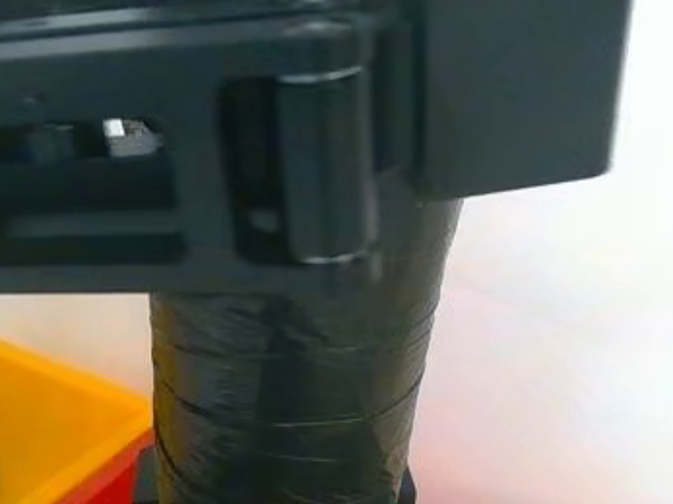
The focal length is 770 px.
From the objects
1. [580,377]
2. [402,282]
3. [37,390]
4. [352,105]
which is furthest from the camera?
[37,390]

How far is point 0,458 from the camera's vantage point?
1.293 ft

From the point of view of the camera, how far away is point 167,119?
0.07 meters

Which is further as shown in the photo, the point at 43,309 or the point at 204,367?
the point at 43,309

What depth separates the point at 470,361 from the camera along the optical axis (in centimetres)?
35.7

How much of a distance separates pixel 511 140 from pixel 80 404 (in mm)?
340

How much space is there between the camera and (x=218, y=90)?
0.07 m

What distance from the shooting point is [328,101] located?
0.245ft

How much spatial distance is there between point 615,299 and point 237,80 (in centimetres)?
28.5

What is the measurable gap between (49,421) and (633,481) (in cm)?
28.8

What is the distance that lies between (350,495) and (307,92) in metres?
0.08

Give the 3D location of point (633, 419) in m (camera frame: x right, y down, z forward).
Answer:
(0.127, 0.073, 0.338)

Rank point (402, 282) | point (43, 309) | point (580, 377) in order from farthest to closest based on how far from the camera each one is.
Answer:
1. point (43, 309)
2. point (580, 377)
3. point (402, 282)

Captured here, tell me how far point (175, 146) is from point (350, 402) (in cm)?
5.6

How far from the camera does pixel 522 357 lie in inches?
13.70

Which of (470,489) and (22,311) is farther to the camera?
(22,311)

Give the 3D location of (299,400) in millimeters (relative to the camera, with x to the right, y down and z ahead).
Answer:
(-6, 22, 114)

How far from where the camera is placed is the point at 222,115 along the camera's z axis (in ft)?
0.25

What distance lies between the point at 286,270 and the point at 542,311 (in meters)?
0.28

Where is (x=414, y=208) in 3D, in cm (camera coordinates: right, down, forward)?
(1.0, -0.5, 10.1)

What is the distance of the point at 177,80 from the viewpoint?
0.07 metres

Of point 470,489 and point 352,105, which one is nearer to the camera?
point 352,105

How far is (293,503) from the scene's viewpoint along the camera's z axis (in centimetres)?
12.4
